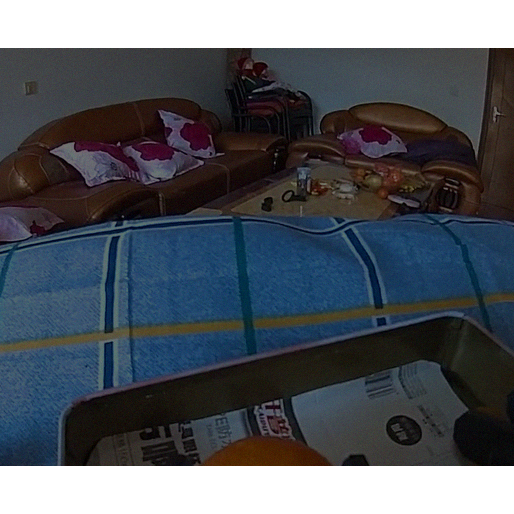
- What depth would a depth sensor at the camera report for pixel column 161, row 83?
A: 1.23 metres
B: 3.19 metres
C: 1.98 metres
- B
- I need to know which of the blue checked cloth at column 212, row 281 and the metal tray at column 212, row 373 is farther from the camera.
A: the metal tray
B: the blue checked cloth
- B
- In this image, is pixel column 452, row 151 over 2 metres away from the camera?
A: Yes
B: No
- A
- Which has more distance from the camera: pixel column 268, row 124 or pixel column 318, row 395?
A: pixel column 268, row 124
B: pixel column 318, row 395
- A
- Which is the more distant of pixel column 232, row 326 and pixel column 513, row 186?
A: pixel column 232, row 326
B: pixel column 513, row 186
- B
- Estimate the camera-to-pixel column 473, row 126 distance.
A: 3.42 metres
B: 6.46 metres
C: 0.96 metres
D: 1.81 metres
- A
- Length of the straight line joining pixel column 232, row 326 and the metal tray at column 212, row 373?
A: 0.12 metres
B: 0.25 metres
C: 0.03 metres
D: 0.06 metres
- D
